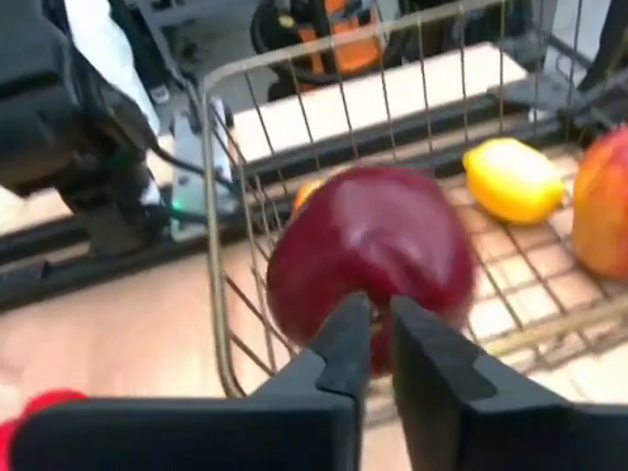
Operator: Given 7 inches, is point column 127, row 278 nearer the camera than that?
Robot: No
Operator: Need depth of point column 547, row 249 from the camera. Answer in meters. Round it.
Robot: 0.27 meters
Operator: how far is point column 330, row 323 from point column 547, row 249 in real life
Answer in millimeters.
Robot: 240 millimeters
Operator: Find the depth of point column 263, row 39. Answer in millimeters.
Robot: 1733 millimeters
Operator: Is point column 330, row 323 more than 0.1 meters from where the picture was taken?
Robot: No
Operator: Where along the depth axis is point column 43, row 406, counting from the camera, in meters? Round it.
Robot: 0.20 meters
